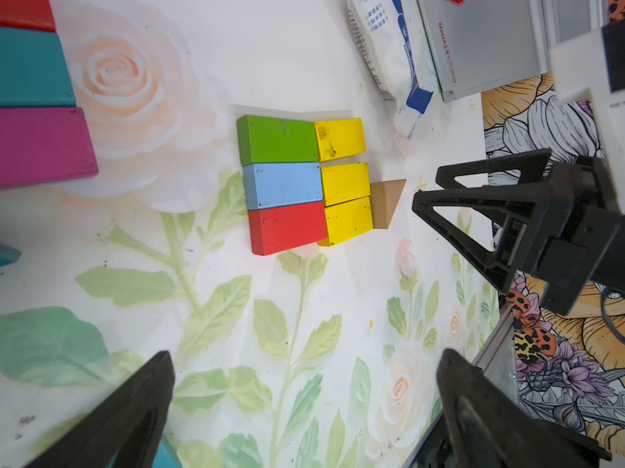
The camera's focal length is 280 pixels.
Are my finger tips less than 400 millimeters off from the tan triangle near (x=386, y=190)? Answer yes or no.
yes
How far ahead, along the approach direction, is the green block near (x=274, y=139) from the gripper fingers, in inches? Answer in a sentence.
Projected onto the approach axis, the distance from the fingertips to the green block near (x=274, y=139) comes to 5.4 inches.
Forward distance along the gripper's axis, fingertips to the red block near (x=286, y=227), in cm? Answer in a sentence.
The axial distance from the jaws to the red block near (x=286, y=227) is 11.3 centimeters.
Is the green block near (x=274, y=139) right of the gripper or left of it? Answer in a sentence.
The green block near (x=274, y=139) is positioned to the gripper's left.
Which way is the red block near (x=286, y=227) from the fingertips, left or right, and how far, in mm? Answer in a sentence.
The off-center distance of the red block near (x=286, y=227) from the gripper centerline is 17 millimeters to the left.
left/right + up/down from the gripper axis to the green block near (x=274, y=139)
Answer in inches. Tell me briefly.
Shift 1.0 inches to the left and 1.5 inches up.
